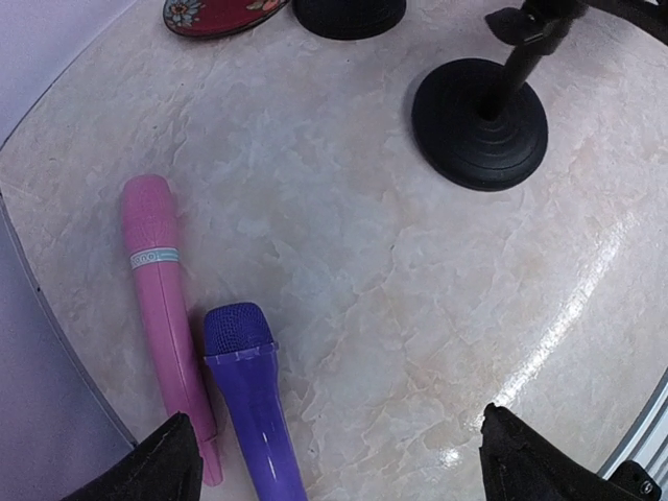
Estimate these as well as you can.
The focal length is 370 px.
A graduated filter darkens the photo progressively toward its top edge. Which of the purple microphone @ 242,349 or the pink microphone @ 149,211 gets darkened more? The pink microphone
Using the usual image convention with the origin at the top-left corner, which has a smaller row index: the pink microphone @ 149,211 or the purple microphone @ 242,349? The pink microphone
